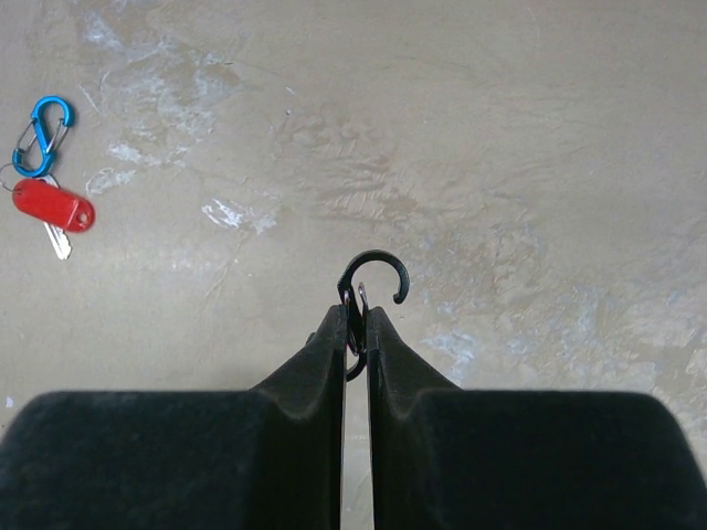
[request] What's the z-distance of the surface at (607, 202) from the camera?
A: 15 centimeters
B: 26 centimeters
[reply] B
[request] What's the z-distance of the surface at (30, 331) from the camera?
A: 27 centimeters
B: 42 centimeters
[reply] A
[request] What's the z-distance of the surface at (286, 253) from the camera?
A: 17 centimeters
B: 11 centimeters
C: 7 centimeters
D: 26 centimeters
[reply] D
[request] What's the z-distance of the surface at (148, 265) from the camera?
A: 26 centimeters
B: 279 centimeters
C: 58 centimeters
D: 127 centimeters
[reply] A
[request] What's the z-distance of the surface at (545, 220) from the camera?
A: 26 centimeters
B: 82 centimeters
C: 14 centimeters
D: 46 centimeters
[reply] A
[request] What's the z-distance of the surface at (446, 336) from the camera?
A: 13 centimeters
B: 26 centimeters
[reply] B
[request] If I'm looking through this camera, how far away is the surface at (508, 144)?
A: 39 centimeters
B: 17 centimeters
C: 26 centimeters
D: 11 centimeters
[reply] C
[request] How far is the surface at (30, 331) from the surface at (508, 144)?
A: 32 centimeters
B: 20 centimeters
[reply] A
